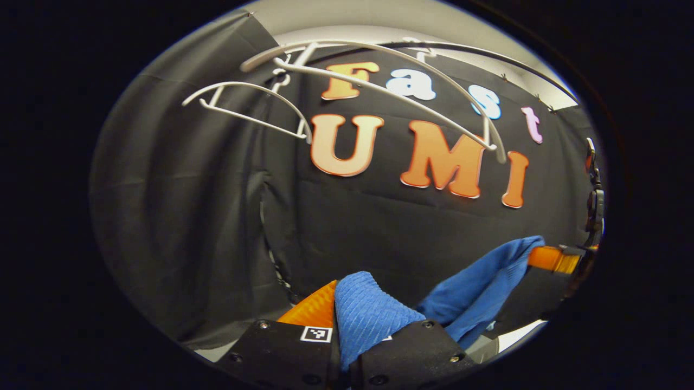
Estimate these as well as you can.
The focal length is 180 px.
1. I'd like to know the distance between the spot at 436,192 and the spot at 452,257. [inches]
13.2
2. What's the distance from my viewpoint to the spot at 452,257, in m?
0.606
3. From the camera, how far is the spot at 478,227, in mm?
572
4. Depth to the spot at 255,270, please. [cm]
72.2
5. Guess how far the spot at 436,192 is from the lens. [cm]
62.1
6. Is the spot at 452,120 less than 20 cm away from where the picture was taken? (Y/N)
N.
